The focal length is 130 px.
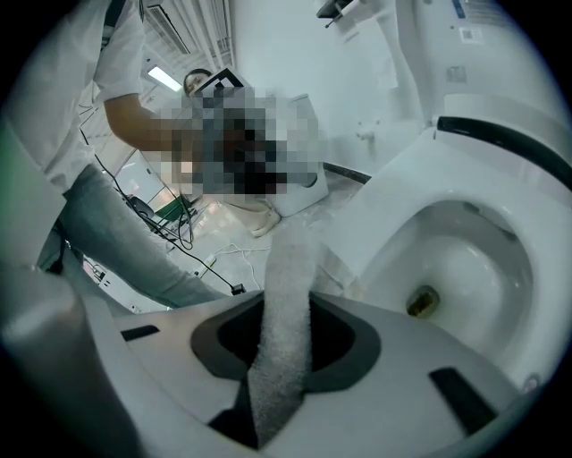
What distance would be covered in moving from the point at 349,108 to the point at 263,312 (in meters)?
1.037

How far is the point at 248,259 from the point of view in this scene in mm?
860

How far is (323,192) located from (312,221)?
26.6 centimetres

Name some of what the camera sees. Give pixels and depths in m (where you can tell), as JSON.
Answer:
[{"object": "bowl", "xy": [464, 267]}, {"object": "cloth", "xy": [287, 304], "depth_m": 0.077}]

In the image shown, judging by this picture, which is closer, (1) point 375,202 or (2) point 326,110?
(1) point 375,202

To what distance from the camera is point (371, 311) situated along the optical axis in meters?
0.063

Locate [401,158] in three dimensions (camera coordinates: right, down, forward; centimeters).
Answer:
(21.3, -12.5, 19.1)

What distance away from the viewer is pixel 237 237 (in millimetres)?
1113

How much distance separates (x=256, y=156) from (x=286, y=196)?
0.795 meters

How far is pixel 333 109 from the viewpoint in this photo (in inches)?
29.82

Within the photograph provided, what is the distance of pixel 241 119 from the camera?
0.127 metres

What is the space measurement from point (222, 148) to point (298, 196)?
0.831 m

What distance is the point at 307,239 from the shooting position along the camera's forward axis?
107mm

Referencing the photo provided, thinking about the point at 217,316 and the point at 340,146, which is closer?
the point at 217,316

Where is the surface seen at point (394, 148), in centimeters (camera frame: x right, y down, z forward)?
(56.0, -40.1, 53.6)

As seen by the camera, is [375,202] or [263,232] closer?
[375,202]

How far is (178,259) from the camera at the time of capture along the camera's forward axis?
131.7 cm

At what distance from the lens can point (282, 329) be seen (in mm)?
69
